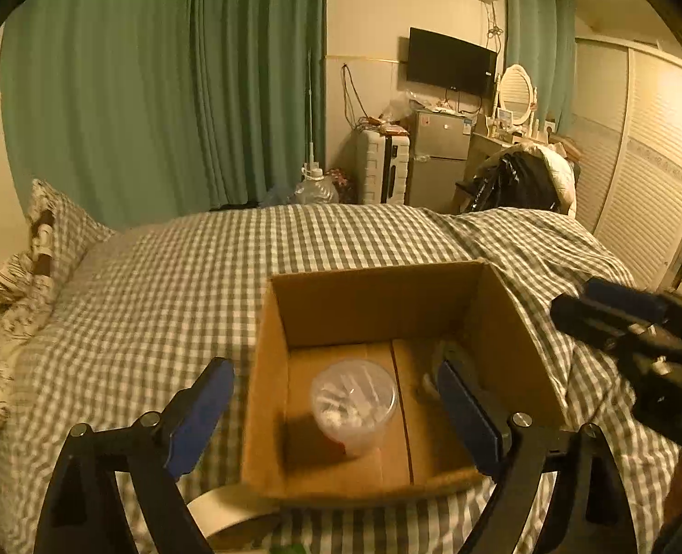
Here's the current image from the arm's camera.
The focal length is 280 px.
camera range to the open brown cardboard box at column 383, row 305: 11.2 in.
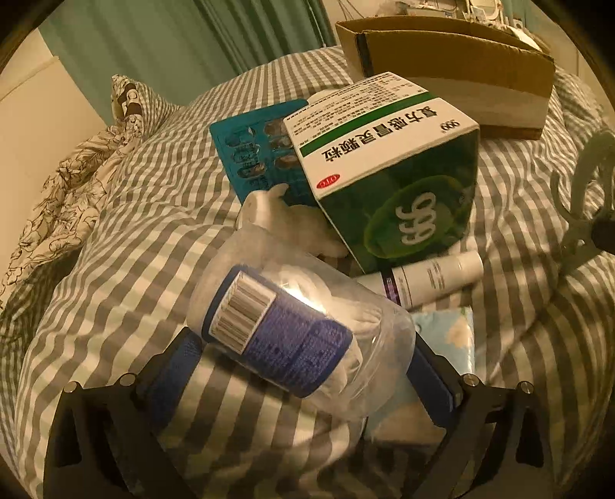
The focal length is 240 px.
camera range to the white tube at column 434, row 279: 4.7 in.
